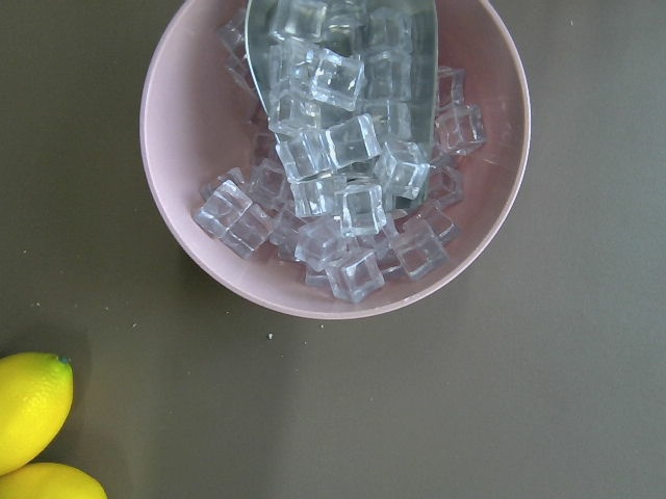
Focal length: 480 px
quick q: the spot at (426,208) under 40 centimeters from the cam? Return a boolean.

True

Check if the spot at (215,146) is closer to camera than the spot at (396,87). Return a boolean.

False

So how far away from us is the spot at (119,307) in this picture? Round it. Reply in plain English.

Somewhere near 35 centimeters.

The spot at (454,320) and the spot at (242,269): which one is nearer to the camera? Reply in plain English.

Looks like the spot at (242,269).

